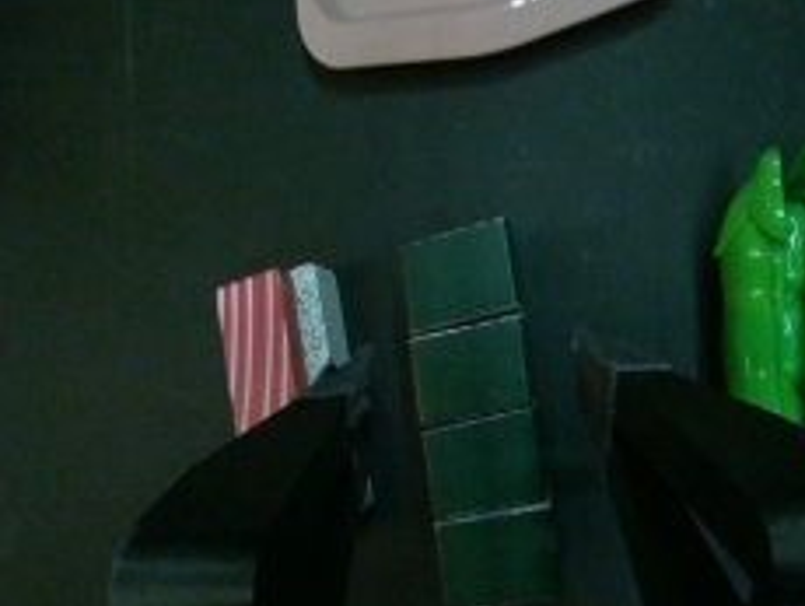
Q1. How long is the dark green block @ column 463, row 274 in actual size? I need it in centimetres.
A1. Around 3.5 cm.

Q2. the depth at the red-striped block @ column 267, row 373? I need it in centimetres.
A2. Around 19.7 cm.

